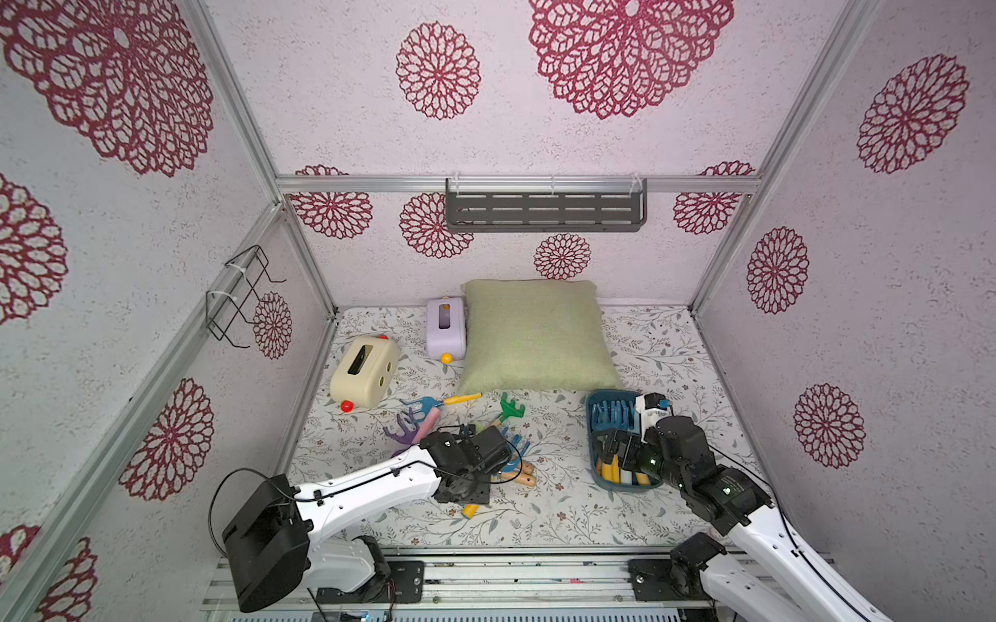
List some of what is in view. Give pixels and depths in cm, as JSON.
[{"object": "green pillow", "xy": [526, 335], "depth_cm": 99.2}, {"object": "cream tissue box", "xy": [365, 373], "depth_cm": 95.9}, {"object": "metal base rail", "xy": [572, 584], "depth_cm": 76.7}, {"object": "lilac tissue box", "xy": [446, 314], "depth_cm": 108.5}]
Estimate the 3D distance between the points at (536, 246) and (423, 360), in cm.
46.5
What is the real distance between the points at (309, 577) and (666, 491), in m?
0.73
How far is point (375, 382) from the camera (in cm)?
95.3
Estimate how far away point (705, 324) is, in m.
1.26
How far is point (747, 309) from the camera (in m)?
1.03
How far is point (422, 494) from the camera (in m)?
0.54
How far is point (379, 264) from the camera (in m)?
1.16
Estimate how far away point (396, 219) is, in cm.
104.6
